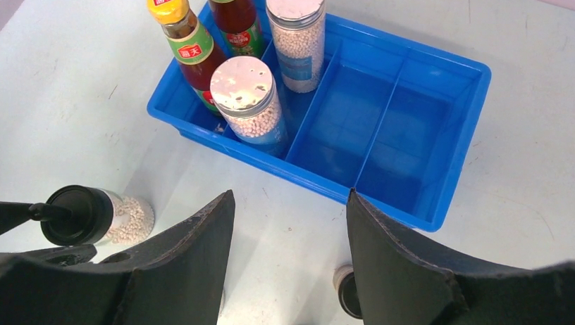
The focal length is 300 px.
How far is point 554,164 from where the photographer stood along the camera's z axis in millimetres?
377

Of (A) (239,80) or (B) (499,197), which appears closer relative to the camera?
(A) (239,80)

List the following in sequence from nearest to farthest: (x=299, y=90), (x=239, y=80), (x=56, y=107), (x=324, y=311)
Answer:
(x=239, y=80) → (x=324, y=311) → (x=299, y=90) → (x=56, y=107)

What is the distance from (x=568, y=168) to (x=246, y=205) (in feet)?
1.354

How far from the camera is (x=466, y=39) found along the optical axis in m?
0.431

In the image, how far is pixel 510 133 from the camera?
0.392 m

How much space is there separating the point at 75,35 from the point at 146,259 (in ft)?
1.891

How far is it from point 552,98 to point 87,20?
2.325 feet

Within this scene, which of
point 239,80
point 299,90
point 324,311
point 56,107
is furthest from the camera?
point 56,107

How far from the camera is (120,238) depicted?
368 millimetres

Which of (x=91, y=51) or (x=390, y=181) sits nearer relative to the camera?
(x=390, y=181)

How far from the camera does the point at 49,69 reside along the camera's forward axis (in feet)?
1.591

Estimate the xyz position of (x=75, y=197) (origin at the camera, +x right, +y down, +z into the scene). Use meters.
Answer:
(-0.216, 0.035, 0.309)

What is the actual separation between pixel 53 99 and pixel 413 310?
0.575 m

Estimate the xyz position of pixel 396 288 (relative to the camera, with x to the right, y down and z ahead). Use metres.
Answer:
(0.028, 0.033, 0.078)

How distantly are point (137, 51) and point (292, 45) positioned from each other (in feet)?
0.951

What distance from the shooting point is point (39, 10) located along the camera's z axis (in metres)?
0.517

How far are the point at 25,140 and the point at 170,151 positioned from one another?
0.752ft

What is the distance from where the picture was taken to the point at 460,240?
1.198 ft

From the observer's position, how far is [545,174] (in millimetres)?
375

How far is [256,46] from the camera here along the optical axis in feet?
1.315

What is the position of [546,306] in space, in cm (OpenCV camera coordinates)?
(3.2, 1.8, 3.6)
